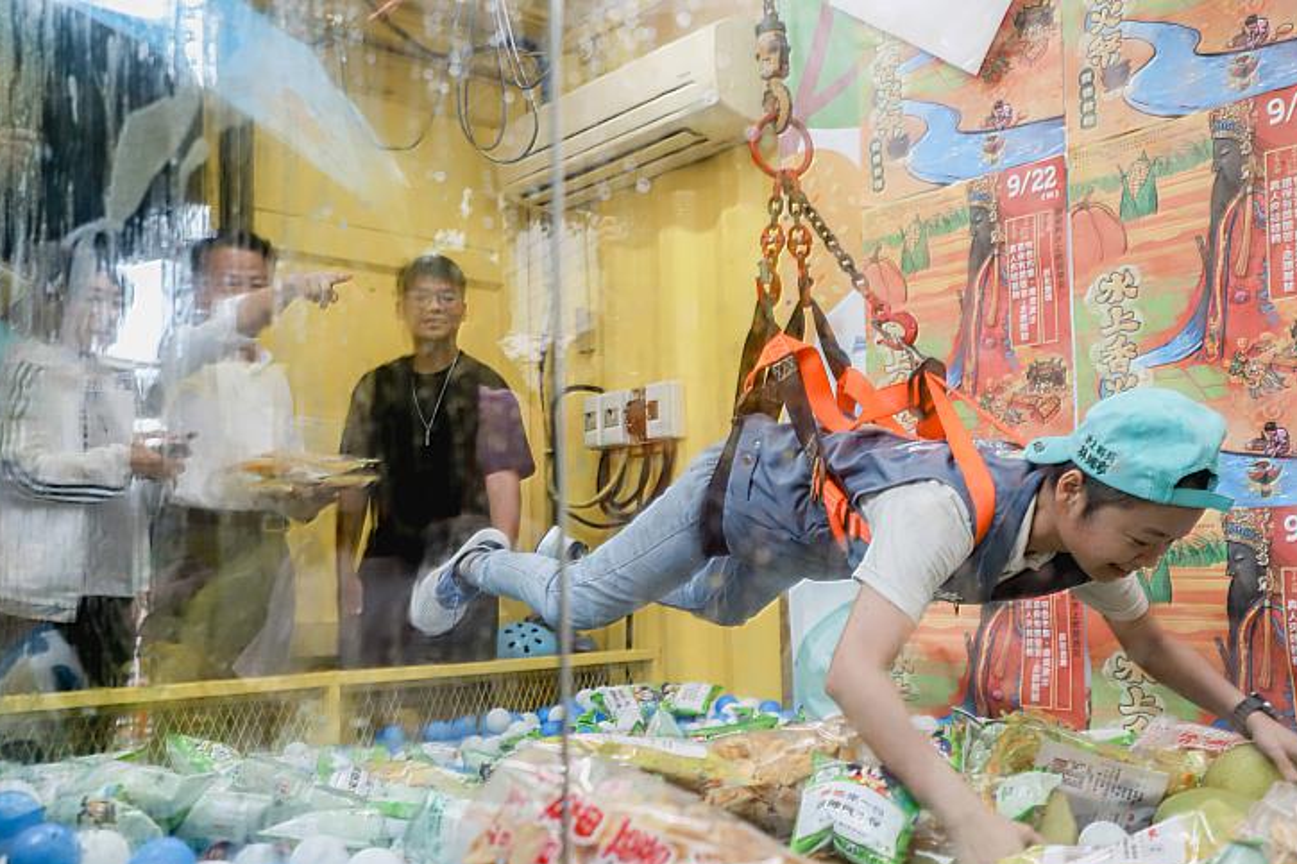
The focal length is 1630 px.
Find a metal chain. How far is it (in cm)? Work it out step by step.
Pixel: (850, 272)
Opposite edges: (791, 185), (918, 362)
Size in the image = √((918 - 791)² + (362 - 185)²) = 218 px
Actual size ≈ 30.5 cm
Depth = focal length · actual size / size in the image = 1630 · 30.5 / 218 = 228.1 cm
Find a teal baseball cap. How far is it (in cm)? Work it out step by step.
Pixel: (1145, 448)
Opposite edges: (1033, 440), (1219, 455)
Size in the image = √((1219 - 1033)² + (455 - 440)²) = 187 px
Actual size ≈ 23.5 cm
Depth = focal length · actual size / size in the image = 1630 · 23.5 / 187 = 204.8 cm
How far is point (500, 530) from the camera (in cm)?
155.0
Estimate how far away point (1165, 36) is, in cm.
242.1
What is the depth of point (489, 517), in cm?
154.7
